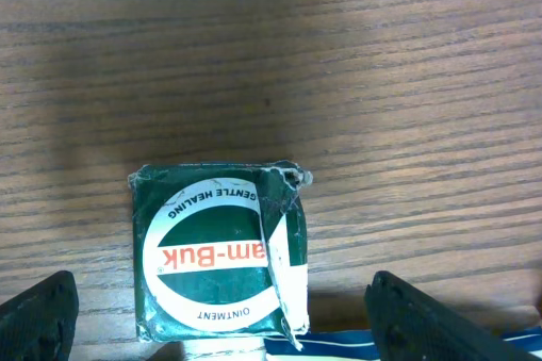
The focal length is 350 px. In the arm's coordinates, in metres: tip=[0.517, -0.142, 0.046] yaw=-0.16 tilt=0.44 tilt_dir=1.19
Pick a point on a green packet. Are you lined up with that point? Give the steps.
Green packet: at (220, 229)
Spot straight below the gripper: (210, 266)
Gap right in the image ≈ 0.004 m
Gap up in the image ≈ 0.013 m
Image right, in the arm's axes = (cos(yaw), sin(yaw)) = (cos(-0.16), sin(-0.16)) = (0.987, -0.159)
Image up, in the arm's axes = (-sin(yaw), cos(yaw)) = (0.159, 0.987)
Move = gap right × image right + gap up × image up = 0.004 × (0.987, -0.159) + 0.013 × (0.159, 0.987) = (0.006, 0.012) m
Target = tip + move = (0.517, -0.142) + (0.006, 0.012) = (0.523, -0.130) m
Length of the move = √(0.006² + 0.012²) = 0.013 m
Lined up (within 0.02 m)? 0.013 < 0.02, so yes
